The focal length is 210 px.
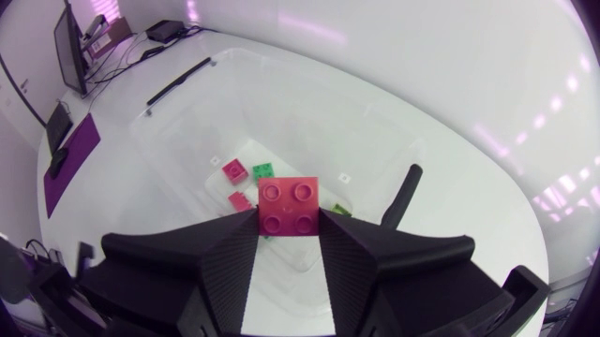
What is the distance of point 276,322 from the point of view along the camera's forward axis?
23.5 centimetres

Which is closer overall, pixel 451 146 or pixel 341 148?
pixel 341 148

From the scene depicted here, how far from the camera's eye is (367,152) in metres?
0.232

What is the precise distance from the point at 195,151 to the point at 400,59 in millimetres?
448

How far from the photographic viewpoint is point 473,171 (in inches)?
13.34

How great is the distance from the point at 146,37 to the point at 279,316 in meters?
1.261

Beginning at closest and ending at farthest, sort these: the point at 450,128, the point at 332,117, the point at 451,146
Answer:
the point at 332,117 → the point at 451,146 → the point at 450,128

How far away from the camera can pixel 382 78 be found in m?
0.460

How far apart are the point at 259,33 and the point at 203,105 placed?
449 millimetres

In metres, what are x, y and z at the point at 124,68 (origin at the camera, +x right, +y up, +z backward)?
(-0.703, 0.375, -0.631)

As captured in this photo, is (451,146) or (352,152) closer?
(352,152)

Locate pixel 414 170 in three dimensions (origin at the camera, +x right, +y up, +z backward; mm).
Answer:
(99, -11, -151)

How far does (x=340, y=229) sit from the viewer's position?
67mm

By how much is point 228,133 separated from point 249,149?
0.057 metres

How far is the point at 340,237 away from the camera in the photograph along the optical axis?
0.066m

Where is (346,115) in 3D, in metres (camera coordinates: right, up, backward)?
(0.059, 0.045, -0.220)

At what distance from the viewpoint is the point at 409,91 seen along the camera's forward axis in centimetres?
43.3

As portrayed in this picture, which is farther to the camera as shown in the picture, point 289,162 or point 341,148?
point 289,162

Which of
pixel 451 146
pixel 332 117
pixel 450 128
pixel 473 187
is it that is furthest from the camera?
pixel 450 128

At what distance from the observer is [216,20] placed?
647mm

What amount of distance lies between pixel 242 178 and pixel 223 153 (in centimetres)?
6.3

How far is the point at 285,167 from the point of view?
366 mm

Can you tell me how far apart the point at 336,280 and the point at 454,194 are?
389 millimetres
